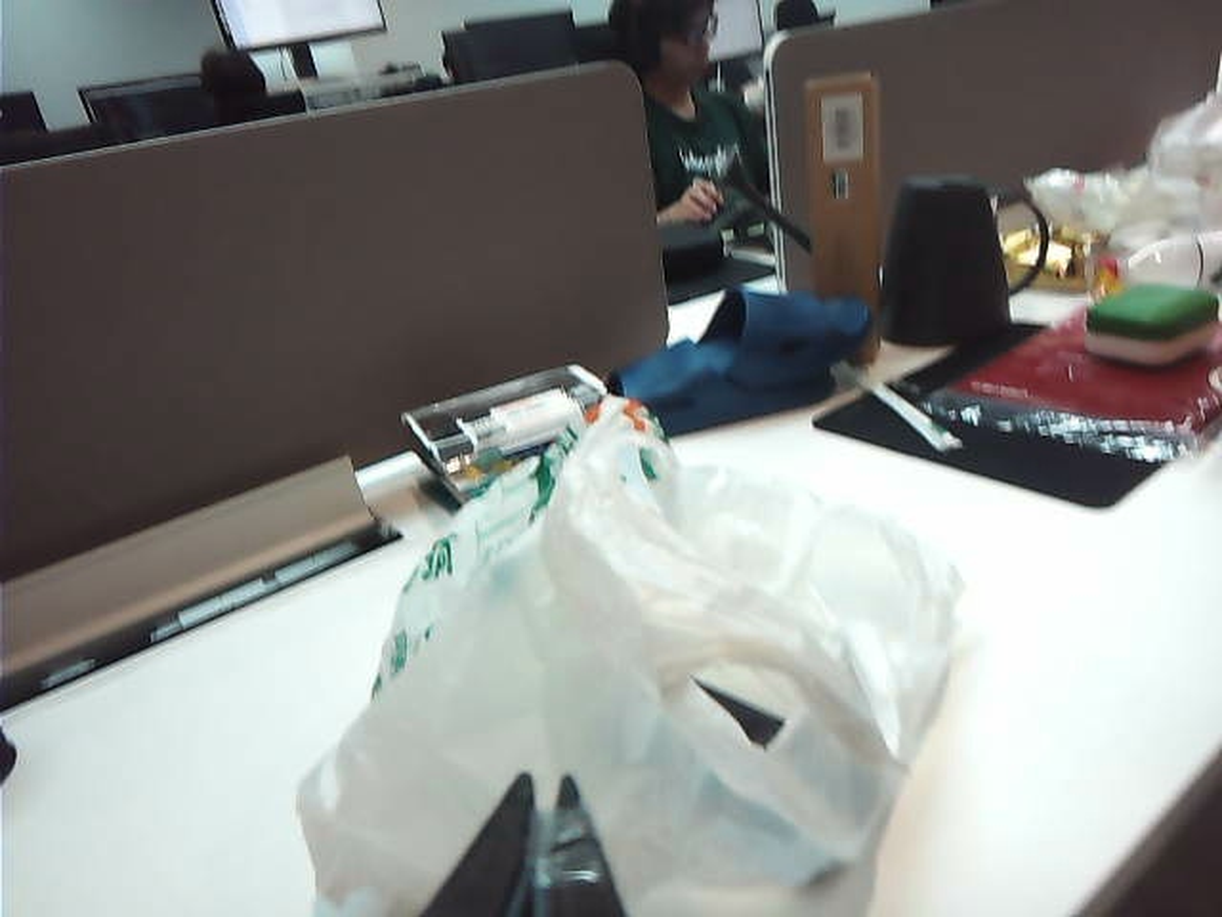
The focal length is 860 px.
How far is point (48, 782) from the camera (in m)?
0.536
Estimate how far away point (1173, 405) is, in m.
0.756
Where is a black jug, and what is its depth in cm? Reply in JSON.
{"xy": [948, 291], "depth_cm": 97.2}
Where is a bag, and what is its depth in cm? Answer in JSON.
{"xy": [558, 625], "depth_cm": 35.5}
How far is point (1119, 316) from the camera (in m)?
0.828
